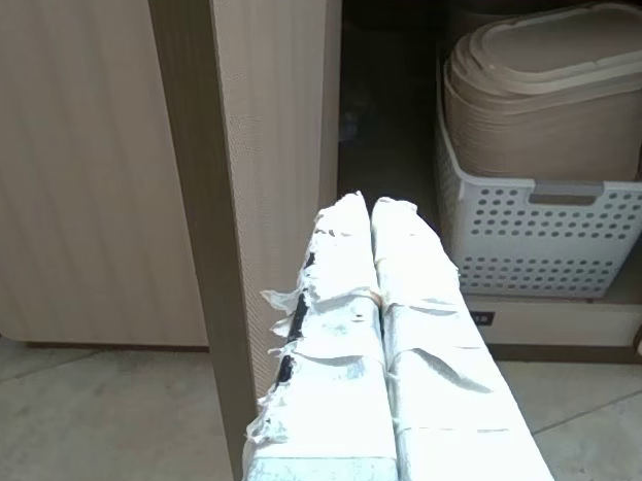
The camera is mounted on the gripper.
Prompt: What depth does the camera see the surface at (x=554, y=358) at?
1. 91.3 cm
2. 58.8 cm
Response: 1. 91.3 cm

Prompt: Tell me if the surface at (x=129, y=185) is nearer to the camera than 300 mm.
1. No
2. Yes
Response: 1. No

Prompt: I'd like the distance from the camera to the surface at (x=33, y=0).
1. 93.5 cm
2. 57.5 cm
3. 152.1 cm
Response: 2. 57.5 cm

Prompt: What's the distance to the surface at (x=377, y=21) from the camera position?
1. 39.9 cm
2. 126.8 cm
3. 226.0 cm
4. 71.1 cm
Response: 2. 126.8 cm

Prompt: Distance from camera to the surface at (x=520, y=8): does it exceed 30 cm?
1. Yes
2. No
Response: 1. Yes

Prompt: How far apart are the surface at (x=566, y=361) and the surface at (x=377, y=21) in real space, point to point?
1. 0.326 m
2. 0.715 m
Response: 2. 0.715 m

